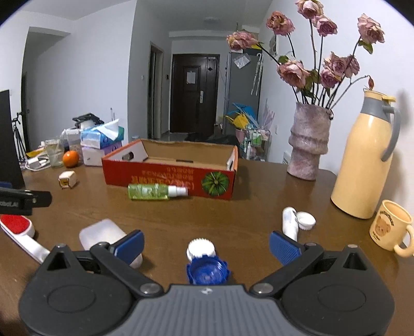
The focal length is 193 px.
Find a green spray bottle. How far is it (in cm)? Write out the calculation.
Location: (155, 192)
Edge pixels: (127, 192), (187, 192)
Apparent size = 187 - 127 = 60 px
Physical size: about 13.3 cm
Depth = focal length * physical size / apparent size = 193 * 13.3 / 60 = 42.8 cm
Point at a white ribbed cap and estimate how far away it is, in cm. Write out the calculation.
Location: (201, 250)
Edge pixels: (186, 251), (213, 245)
Apparent size = sqrt((213 - 186)^2 + (251 - 245)^2) = 28 px
Physical size: about 4.0 cm
Depth = focal length * physical size / apparent size = 193 * 4.0 / 28 = 27.6 cm
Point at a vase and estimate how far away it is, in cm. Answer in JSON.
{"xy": [309, 144], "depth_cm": 51.5}
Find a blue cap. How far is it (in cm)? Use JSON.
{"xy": [208, 271], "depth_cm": 22.8}
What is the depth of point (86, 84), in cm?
235.0
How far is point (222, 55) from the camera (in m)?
3.941
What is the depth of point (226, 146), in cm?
60.2
